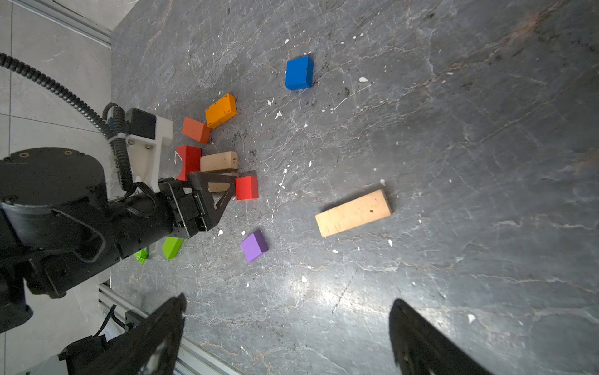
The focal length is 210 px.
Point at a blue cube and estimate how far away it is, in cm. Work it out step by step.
Position in the image: (300, 67)
Edge pixels: (286, 71), (312, 73)
Size in the image = sqrt((312 - 286)^2 + (73 - 71)^2) = 26 px
True size ≈ 3.3 cm
Distance = focal length * true size / size in the image = 210 * 3.3 / 26 = 26.7 cm
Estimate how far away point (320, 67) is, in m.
0.252
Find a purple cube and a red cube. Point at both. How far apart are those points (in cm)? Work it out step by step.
Purple cube: at (254, 246), depth ≈ 28.5 cm
Red cube: at (246, 184), depth ≈ 29.6 cm
Offset in the image plane ≈ 8.1 cm
Depth offset = 29.6 - 28.5 = 1.1 cm
Distance = sqrt(offset in the image plane^2 + depth offset^2) = sqrt(8.1^2 + 1.1^2) = 8.2 cm
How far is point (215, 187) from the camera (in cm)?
29.8
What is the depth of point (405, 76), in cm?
20.3
